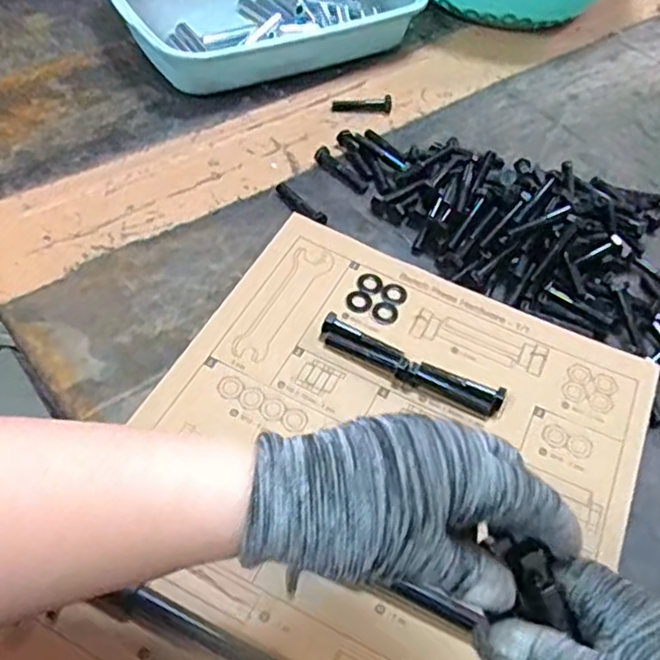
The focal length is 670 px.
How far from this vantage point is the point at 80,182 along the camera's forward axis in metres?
0.590

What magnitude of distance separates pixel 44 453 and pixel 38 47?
2.038 ft

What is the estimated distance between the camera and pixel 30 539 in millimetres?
229

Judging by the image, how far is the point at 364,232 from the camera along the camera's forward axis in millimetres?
580

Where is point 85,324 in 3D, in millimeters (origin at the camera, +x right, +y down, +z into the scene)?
(-181, -4, 495)

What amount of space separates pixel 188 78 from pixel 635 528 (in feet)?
1.846

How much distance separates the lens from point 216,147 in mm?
637

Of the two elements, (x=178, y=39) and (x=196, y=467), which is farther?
(x=178, y=39)

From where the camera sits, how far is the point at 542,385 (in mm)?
468

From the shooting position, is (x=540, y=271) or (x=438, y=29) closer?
(x=540, y=271)

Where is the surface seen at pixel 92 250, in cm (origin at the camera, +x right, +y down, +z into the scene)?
(-19.3, -6.4, 54.0)

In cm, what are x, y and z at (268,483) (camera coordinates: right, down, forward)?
(-2.2, 5.5, 24.0)

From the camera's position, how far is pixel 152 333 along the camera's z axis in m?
0.496

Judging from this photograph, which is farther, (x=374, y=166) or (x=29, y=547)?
(x=374, y=166)

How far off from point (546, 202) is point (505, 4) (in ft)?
1.224

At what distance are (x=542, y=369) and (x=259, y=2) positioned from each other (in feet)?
1.919

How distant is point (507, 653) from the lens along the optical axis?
10.27 inches

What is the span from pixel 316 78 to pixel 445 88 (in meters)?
0.141

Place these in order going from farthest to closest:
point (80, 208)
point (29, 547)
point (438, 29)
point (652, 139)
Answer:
point (438, 29) > point (652, 139) > point (80, 208) > point (29, 547)

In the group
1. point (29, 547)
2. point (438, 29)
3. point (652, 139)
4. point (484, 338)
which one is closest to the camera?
point (29, 547)

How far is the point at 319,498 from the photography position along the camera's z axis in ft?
0.787

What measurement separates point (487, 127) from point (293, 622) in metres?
0.525

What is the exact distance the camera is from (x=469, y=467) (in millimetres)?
245
